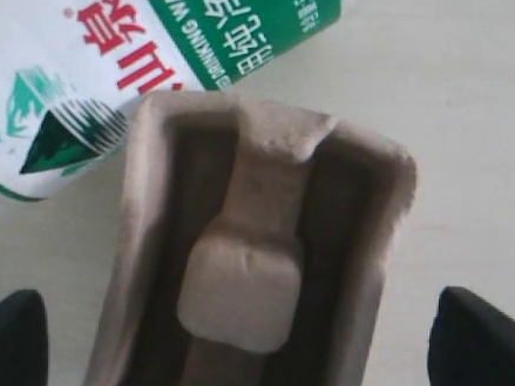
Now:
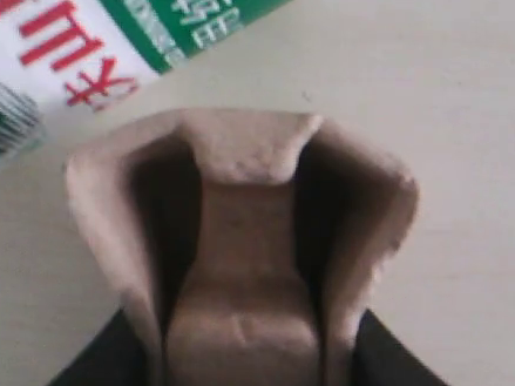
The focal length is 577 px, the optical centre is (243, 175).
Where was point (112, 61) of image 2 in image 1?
[179, 85]
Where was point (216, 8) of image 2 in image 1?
[255, 45]
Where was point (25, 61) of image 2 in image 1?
[120, 86]
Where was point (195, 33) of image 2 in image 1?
[239, 63]
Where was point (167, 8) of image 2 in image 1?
[220, 46]
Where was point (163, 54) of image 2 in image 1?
[215, 80]
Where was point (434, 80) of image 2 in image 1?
[428, 100]
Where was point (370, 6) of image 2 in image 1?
[373, 43]
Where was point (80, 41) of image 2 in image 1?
[159, 71]
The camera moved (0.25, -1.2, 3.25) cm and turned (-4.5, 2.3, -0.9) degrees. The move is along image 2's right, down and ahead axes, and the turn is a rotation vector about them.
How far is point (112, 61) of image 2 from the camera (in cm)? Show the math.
Same point in image 1: (179, 85)
Lens distortion: small
Without the rotation = (179, 85) rotated by (4.5, -2.3, 0.9) degrees = (156, 36)
Parallax in x = 156 - 112 = 44 px
Pixels from centre = 156 - 243 = -87 px
Depth = (focal length * move right - pixels from centre * move ahead) / parallax = (577 * 0.25 - (-87) * 3.25) / 44 = (144.25 - (-282.75)) / 44 = 427 / 44 = 9.7 cm
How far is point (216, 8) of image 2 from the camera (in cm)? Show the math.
Same point in image 1: (255, 45)
Lens distortion: small
Without the rotation = (255, 45) rotated by (4.5, -2.3, 0.9) degrees = (234, -4)
Parallax in x = 234 - 216 = 18 px
Pixels from centre = 234 - 243 = -9 px
Depth = (focal length * move right - pixels from centre * move ahead) / parallax = (577 * 0.25 - (-9) * 3.25) / 18 = (144.25 - (-29.25)) / 18 = 173.5 / 18 = 9.6 cm
